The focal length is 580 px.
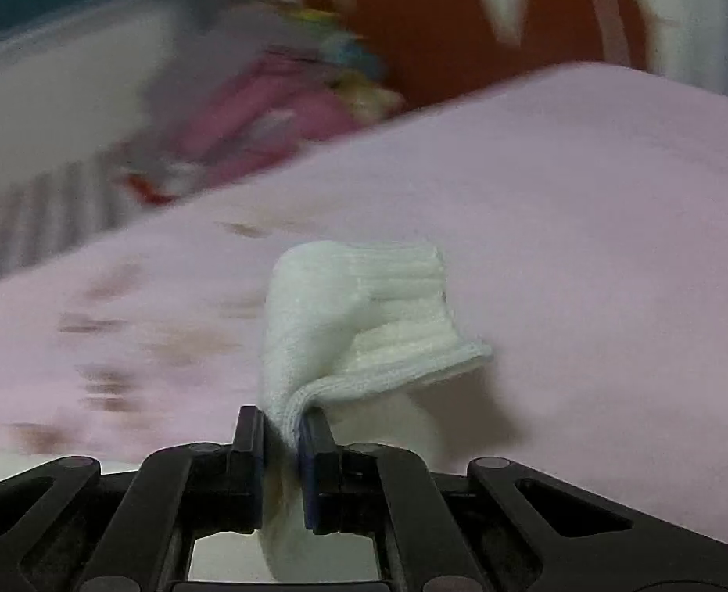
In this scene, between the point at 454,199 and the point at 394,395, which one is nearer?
the point at 394,395

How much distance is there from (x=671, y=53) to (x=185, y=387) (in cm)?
75.2

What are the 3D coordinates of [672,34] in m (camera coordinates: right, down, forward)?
(0.439, -0.348, 0.665)

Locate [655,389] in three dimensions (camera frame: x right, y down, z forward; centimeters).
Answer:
(14.7, 4.7, 26.3)

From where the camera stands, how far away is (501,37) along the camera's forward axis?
0.979 meters

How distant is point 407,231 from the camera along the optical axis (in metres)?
0.420

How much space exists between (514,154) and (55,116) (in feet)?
5.344

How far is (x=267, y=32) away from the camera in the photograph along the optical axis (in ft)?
4.185

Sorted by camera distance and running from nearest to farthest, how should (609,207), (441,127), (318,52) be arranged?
1. (609,207)
2. (441,127)
3. (318,52)

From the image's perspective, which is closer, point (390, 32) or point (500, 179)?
point (500, 179)

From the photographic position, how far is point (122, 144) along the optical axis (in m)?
1.651

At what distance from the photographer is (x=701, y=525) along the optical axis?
0.199m

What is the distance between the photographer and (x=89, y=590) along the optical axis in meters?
0.053

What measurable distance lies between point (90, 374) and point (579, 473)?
0.958 feet

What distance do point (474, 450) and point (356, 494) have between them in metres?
0.178

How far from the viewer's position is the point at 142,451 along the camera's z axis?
28.5 centimetres

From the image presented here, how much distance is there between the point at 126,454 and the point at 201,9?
168.8 centimetres

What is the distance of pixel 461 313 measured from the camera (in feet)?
1.106

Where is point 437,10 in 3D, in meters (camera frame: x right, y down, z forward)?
(0.170, -0.591, 1.111)

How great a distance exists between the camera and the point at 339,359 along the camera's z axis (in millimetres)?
158

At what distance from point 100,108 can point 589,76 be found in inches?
61.38

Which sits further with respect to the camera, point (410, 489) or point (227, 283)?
point (227, 283)

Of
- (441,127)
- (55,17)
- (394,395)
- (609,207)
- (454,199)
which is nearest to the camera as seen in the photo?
(394,395)
